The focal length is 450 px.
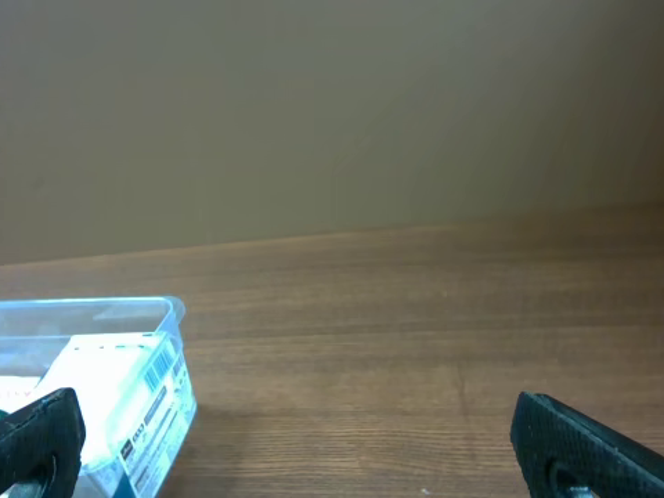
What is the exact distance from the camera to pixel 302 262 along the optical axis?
1.863ft

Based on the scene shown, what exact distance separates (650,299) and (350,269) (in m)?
0.30

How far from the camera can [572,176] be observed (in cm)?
59.4

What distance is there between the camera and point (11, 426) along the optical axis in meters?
0.07

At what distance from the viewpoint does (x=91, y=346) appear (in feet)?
1.06

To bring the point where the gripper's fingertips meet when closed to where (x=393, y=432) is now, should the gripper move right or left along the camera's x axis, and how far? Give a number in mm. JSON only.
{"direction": "right", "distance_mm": 48}

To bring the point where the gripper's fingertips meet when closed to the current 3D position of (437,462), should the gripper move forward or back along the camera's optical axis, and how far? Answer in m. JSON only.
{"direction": "forward", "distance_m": 0.200}

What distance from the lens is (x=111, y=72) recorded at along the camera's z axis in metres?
0.54

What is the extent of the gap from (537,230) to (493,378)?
0.933ft

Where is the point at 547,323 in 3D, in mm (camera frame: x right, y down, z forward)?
(192, 66, 411)

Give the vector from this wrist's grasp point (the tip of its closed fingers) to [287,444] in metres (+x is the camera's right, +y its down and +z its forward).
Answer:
(-0.027, 0.105, 0.223)

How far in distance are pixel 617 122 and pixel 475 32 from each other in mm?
213

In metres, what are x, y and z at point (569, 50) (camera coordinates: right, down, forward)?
(0.271, -0.228, 0.523)

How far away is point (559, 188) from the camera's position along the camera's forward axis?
0.60 m

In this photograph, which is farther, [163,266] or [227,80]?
[163,266]

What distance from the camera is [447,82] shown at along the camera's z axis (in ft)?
1.77

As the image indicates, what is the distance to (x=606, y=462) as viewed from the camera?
7.0 cm

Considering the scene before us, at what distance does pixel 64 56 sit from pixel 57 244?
0.901ft

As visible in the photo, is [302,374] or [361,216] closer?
[302,374]

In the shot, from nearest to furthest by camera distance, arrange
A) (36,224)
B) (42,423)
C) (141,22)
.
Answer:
(42,423) < (141,22) < (36,224)

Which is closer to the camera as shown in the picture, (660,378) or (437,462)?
(437,462)

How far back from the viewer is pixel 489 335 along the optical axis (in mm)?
403

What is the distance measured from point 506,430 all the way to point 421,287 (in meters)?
0.20

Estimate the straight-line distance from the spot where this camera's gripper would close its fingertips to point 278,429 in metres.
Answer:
0.26

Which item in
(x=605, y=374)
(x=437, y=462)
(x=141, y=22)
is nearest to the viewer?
(x=437, y=462)

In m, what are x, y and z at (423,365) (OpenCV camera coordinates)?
(0.076, 0.097, 0.378)

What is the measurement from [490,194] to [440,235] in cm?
8.9
